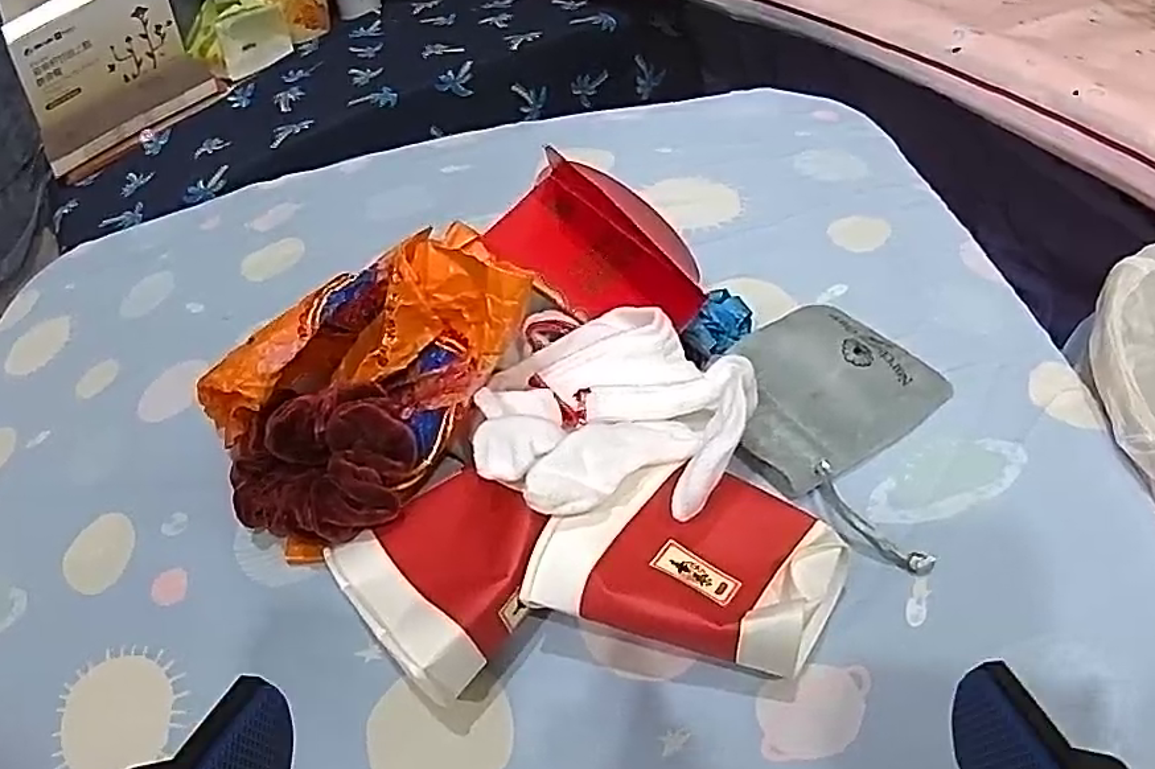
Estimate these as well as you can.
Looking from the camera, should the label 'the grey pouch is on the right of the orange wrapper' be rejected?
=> No
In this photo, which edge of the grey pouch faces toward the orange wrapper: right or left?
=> Left
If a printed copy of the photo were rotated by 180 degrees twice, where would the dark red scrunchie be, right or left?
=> Left
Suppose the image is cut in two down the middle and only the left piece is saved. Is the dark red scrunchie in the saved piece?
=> Yes
